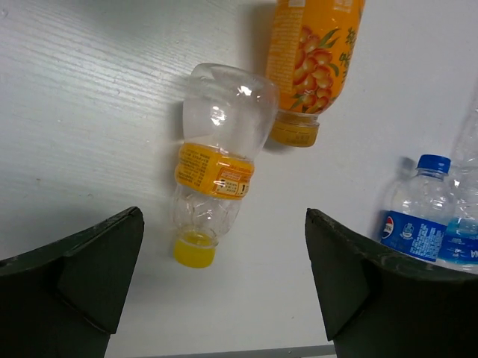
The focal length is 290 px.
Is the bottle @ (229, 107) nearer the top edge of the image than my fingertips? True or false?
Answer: true
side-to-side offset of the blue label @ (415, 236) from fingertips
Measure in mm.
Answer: right: 198mm
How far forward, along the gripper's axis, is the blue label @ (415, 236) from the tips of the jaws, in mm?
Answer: 69mm
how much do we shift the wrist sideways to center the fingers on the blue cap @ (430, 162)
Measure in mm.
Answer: right: 223mm
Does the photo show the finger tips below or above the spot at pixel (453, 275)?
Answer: above
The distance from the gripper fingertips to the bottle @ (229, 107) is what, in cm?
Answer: 8.2cm
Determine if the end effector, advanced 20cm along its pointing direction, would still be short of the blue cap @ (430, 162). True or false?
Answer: false
